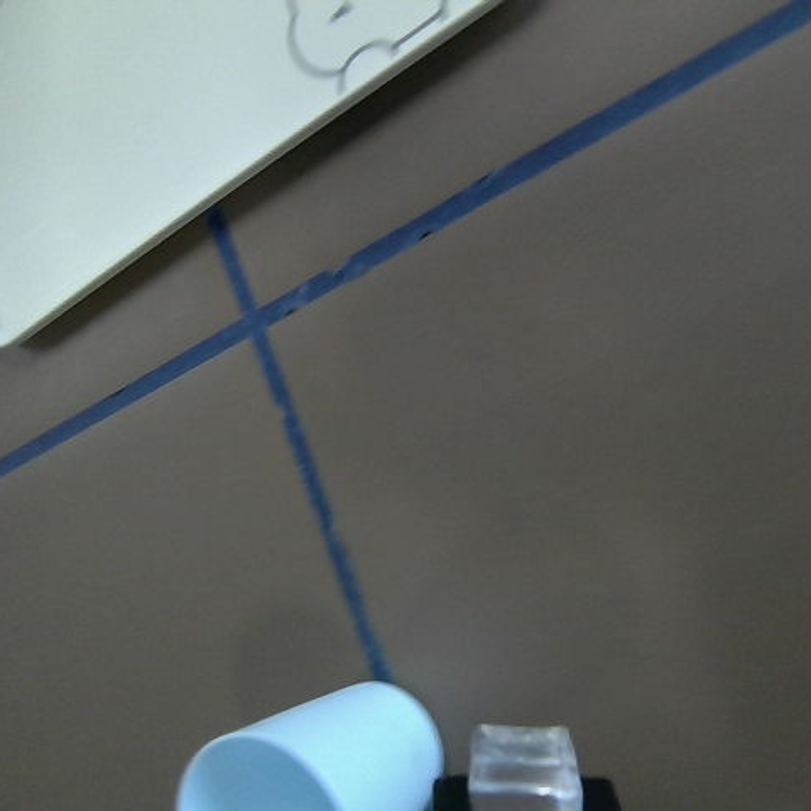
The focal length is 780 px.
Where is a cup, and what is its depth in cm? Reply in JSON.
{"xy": [359, 747], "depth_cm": 28.4}
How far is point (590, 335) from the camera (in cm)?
30.0
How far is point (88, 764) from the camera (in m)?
0.420
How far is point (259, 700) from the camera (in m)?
0.371
